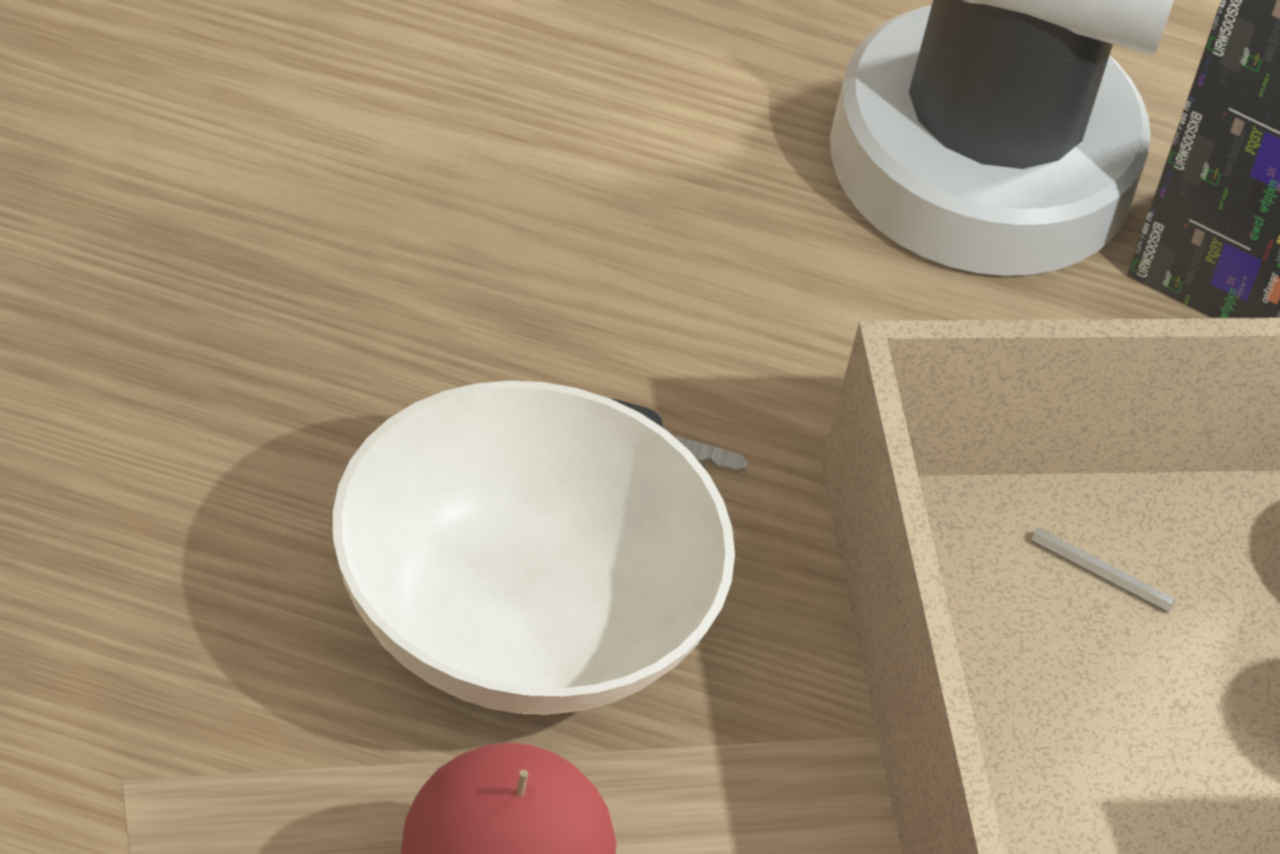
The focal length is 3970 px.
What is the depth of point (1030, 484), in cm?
138.4
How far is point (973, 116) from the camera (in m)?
1.425
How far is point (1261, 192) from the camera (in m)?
1.402
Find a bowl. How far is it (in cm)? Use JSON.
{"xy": [532, 545], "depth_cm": 133.4}
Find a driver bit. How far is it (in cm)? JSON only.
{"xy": [1103, 570], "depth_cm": 135.7}
